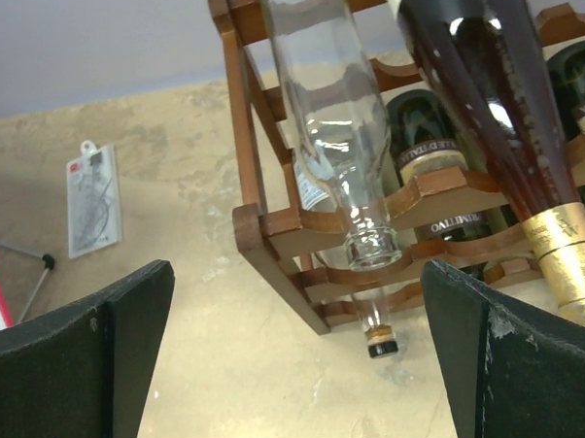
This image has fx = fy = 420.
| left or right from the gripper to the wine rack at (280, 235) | left |
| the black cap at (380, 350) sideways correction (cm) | right by 7.7 |
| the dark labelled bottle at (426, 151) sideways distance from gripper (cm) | right by 13.4 |
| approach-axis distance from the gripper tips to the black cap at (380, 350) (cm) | 7.6 |
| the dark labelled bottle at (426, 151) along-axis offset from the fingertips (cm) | 26.0 |
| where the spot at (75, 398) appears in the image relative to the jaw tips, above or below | below |
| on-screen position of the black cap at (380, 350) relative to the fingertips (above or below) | below |
